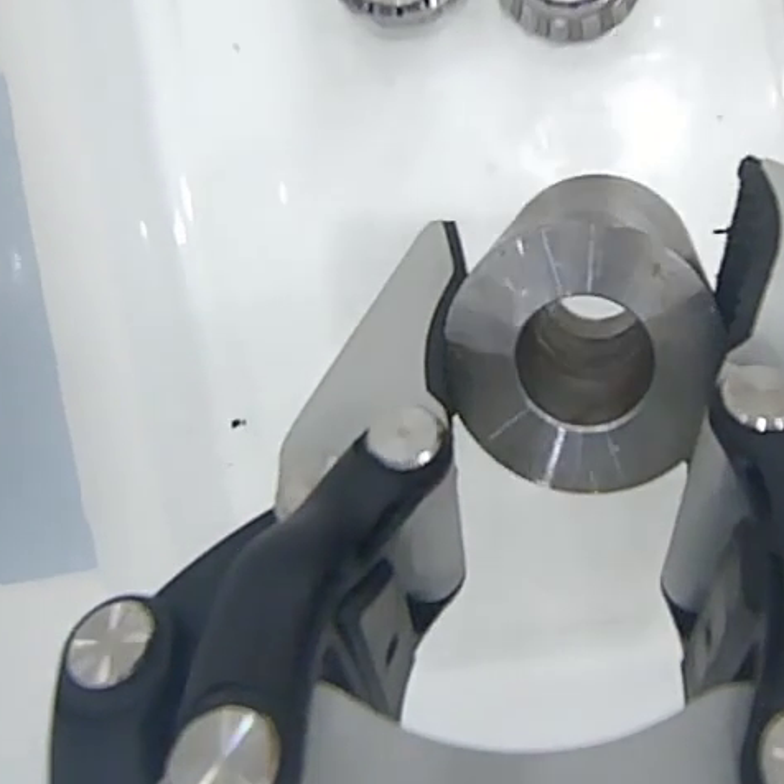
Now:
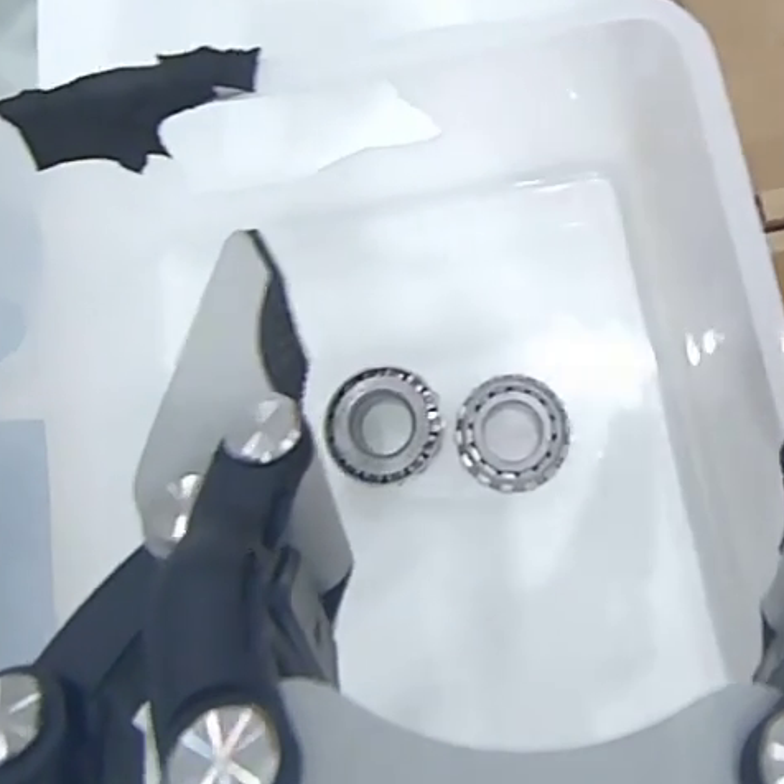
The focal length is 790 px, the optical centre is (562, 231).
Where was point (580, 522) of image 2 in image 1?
[657, 78]
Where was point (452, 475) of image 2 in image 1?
[486, 11]
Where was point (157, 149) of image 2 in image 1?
out of view
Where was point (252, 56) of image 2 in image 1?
out of view
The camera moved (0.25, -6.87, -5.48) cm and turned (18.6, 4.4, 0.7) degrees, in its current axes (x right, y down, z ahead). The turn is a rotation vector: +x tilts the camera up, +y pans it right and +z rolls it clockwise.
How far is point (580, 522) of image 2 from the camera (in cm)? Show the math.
Match in image 1: (657, 78)
Lens distortion: small
With the camera's turn undone = (657, 78) rotated by (-18.6, -4.4, -0.7) degrees = (594, 336)
Shift in y = 336 - 522 = -186 px
Pixels from centre = 336 - 231 = 105 px
Depth = (focal length × move down - pixels from centre × move ahead) / shift = (790 × (-6.87) - 105 × (-5.48)) / (-186) = (-5427.3 - (-575.4)) / (-186) = -4851.9 / (-186) = 26.1 cm
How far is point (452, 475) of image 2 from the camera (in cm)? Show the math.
Match in image 1: (486, 11)
Lens distortion: small
With the camera's turn undone = (486, 11) rotated by (-18.6, -4.4, -0.7) degrees = (426, 273)
Shift in y = 273 - 475 = -202 px
Pixels from centre = 273 - 231 = 42 px
Depth = (focal length × move down - pixels from centre × move ahead) / shift = (790 × (-6.87) - 42 × (-5.48)) / (-202) = (-5427.3 - (-230.16)) / (-202) = -5197.14 / (-202) = 25.7 cm
